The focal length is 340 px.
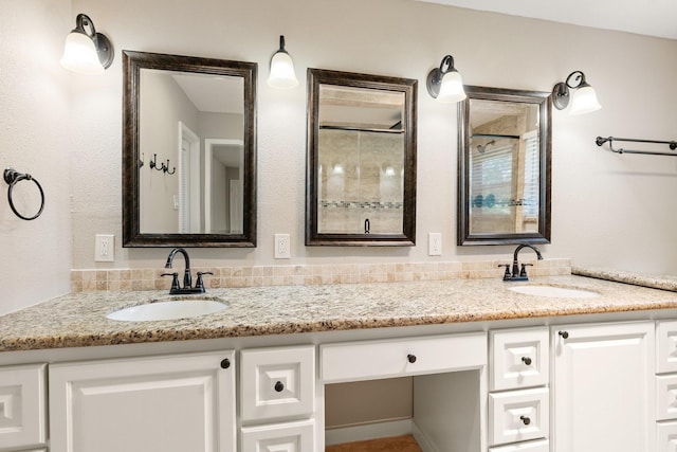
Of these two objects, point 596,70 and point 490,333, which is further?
point 596,70

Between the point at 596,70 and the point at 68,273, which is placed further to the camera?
the point at 596,70

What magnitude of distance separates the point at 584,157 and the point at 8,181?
2.72 meters

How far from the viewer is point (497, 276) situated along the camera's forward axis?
1.90m

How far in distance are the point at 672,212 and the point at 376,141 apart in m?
2.01

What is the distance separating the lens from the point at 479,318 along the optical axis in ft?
3.82

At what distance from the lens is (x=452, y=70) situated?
1.66 metres

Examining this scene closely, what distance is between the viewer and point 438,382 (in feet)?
5.23

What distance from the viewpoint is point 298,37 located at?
1.68 m

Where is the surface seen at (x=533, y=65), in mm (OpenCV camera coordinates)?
(1127, -929, 1969)

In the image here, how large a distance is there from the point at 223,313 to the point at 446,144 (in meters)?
1.41

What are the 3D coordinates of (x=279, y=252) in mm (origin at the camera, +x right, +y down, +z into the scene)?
(-287, 129, 1666)

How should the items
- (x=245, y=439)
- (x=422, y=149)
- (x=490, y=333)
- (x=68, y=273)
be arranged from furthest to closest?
(x=422, y=149), (x=68, y=273), (x=490, y=333), (x=245, y=439)

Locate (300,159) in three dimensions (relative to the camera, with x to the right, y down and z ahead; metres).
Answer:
(-0.19, -0.33, 1.68)

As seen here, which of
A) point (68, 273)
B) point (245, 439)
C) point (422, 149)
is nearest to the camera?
point (245, 439)

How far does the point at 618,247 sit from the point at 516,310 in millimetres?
1412

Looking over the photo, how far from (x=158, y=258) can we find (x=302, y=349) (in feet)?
2.95

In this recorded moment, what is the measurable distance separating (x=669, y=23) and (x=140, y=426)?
3.25 m

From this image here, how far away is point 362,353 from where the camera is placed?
1135 mm

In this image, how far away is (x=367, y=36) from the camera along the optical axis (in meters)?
1.76

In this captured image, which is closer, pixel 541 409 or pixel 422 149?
pixel 541 409

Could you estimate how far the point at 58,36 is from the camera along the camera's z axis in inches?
55.3

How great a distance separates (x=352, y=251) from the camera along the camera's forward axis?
1756mm
